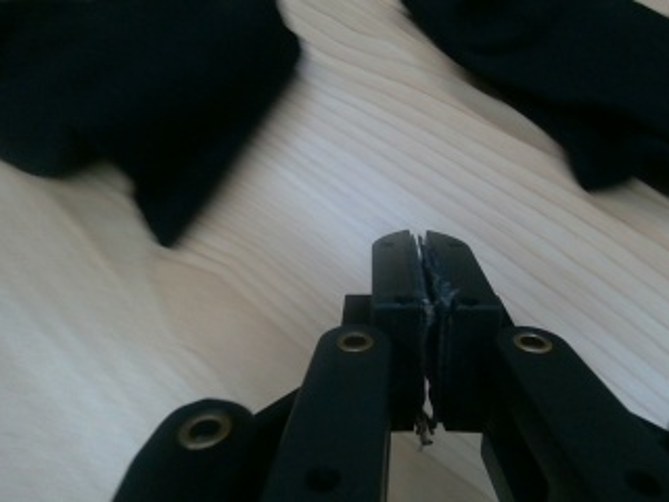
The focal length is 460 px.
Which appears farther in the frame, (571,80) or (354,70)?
(354,70)

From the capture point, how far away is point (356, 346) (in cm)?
7.4

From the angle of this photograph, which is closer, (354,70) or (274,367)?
(274,367)

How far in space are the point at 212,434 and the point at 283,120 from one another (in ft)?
0.451

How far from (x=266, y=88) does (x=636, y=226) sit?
0.477 ft

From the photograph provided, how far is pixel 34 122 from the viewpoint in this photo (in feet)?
0.552

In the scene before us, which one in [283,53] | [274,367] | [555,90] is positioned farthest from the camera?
[283,53]

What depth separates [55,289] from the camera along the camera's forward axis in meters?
0.151

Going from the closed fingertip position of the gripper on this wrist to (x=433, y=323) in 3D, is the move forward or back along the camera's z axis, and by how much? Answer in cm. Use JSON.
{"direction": "back", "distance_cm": 2.7}

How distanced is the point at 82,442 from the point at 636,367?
0.160 meters

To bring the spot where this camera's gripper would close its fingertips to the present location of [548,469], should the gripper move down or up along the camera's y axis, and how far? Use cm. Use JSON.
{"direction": "down", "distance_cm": 1.8}

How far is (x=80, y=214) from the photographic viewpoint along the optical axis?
163mm

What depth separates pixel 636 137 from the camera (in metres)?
0.142

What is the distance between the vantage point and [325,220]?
0.512ft

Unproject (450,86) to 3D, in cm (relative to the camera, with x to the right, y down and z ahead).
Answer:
(4.7, -6.6, 18.0)

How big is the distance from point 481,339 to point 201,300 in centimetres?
9.6

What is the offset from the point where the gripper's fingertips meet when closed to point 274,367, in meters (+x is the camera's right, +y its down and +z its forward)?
(-0.035, 0.026, 0.024)

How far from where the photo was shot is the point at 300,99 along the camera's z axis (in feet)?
0.596

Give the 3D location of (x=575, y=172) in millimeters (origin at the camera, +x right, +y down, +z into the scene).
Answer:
(87, -28, 157)

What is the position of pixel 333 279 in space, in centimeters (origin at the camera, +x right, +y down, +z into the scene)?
(0.0, 0.9, 14.6)

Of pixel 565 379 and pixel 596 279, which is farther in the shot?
pixel 596 279

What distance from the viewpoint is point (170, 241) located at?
0.155 m

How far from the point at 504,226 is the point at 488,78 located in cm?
6.3

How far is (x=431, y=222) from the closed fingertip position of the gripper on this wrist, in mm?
49

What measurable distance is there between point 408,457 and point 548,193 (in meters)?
0.101

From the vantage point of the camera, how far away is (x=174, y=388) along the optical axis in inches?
5.28

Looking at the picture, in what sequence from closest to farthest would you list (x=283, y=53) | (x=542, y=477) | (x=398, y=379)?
(x=542, y=477), (x=398, y=379), (x=283, y=53)
